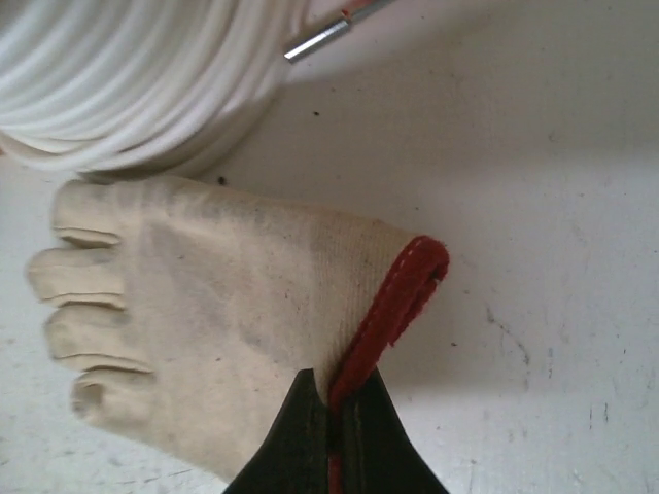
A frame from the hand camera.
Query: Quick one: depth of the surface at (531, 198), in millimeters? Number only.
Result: 160
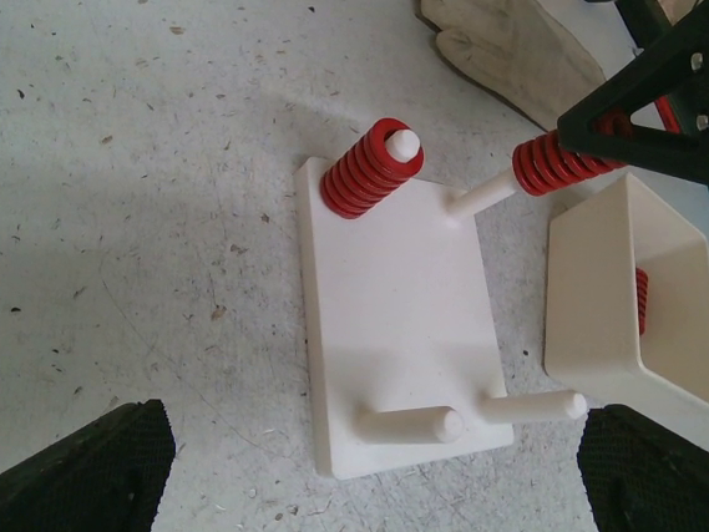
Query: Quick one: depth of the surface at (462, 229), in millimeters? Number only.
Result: 303
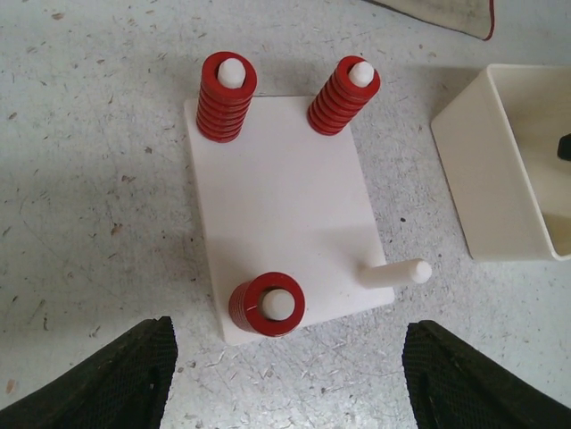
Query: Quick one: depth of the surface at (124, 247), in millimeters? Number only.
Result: 207
